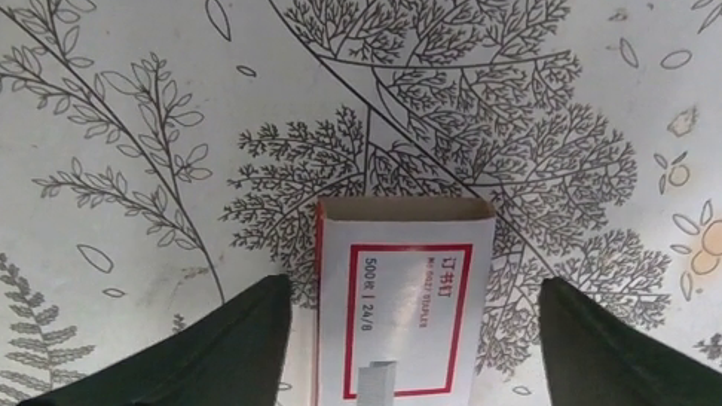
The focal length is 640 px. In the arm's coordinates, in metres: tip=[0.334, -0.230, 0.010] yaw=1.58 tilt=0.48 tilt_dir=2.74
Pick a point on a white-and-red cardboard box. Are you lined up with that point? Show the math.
White-and-red cardboard box: pixel (401, 244)
Where the gripper would land: (415, 291)
Gap right in the picture: about -0.004 m
Gap up in the picture: about 0.016 m
Picture right, in the arm's axes = (cos(yaw), sin(yaw)) = (cos(1.58), sin(1.58)) = (-0.009, 1.000)
Picture up, in the arm's axes = (-sin(yaw), cos(yaw)) = (-1.000, -0.009)
Move = gap right * picture right + gap up * picture up = -0.004 * (-0.009, 1.000) + 0.016 * (-1.000, -0.009) = (-0.016, -0.004) m
Target = tip + move = (0.334, -0.230) + (-0.016, -0.004) = (0.318, -0.234) m
Length of the move = sqrt((-0.016)^2 + (-0.004)^2) = 0.016 m
Lined up (within 0.02 m)? 0.016 < 0.02, so yes
